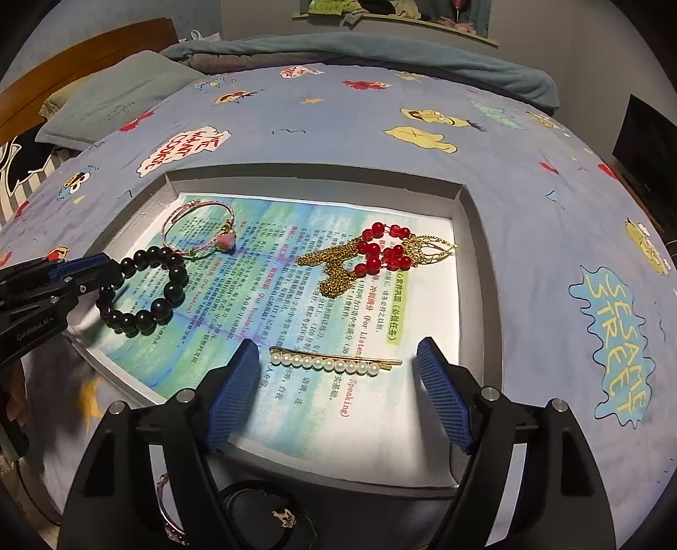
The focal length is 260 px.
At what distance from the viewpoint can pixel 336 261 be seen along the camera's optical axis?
171 mm

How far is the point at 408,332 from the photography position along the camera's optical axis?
5.37 inches

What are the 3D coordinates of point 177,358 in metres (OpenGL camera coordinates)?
(-0.095, -0.049, -0.130)

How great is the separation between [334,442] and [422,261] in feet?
0.402

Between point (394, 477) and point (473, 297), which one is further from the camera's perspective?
point (473, 297)

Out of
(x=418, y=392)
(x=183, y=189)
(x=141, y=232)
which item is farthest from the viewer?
(x=183, y=189)

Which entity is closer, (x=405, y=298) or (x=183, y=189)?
(x=405, y=298)

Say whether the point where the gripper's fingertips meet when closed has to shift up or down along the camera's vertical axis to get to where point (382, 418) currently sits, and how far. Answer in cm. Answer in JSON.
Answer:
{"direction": "down", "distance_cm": 3.0}

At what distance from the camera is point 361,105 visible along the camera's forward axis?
1.322ft

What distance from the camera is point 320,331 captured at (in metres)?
0.140

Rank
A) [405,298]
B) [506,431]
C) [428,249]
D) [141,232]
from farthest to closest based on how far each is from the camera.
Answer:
[141,232] → [428,249] → [405,298] → [506,431]

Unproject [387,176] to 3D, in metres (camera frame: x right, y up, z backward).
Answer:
(0.039, 0.076, -0.183)

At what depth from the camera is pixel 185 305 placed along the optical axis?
15.4cm

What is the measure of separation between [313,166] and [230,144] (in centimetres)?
20.3

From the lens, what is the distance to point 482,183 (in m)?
0.235

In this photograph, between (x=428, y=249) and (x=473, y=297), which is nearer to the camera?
(x=473, y=297)

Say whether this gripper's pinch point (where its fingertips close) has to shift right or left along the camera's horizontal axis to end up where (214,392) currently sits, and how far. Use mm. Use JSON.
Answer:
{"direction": "left", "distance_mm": 41}

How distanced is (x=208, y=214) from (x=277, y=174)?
7.4cm

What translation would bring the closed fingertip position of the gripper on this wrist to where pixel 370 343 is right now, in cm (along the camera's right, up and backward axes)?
(1.8, 0.1, -0.5)

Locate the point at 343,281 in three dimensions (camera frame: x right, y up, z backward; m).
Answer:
(0.005, -0.002, -0.161)

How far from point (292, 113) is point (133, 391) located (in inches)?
17.74

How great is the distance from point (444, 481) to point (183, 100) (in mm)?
923

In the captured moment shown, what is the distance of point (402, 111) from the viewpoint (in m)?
0.382

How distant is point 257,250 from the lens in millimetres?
182

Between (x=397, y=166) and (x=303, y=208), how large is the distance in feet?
0.384

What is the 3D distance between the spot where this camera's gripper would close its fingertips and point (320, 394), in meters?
0.025

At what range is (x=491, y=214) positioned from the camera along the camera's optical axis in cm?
20.2
